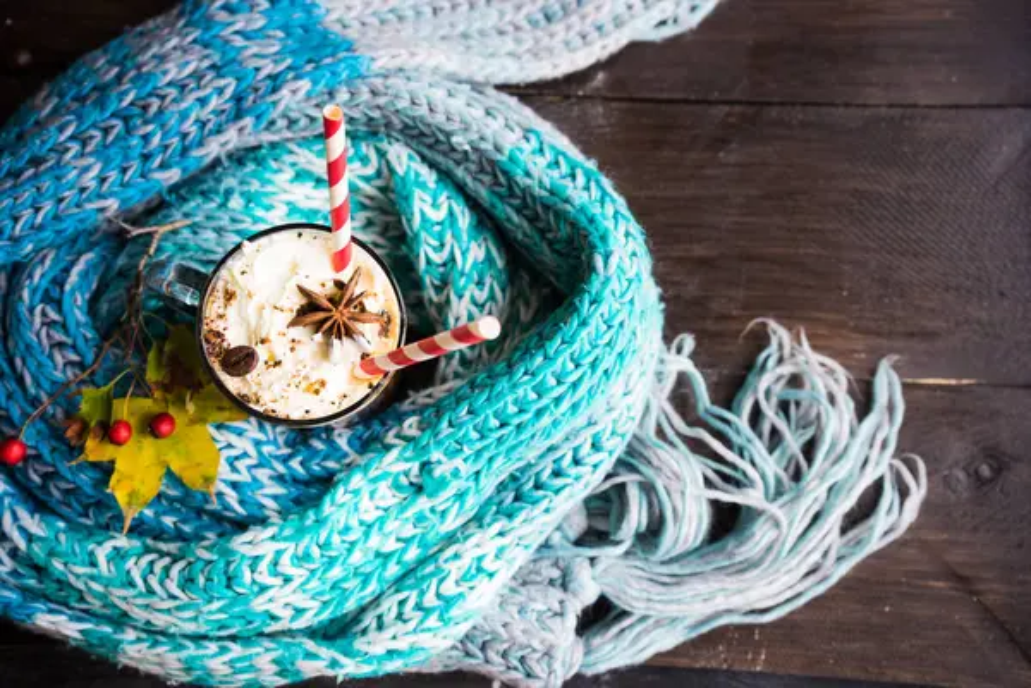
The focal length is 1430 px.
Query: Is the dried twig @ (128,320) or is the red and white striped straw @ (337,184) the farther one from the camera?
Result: The dried twig.
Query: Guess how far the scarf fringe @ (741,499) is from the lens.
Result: About 69.1 cm.
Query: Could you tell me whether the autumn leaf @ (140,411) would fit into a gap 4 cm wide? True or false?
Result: False.
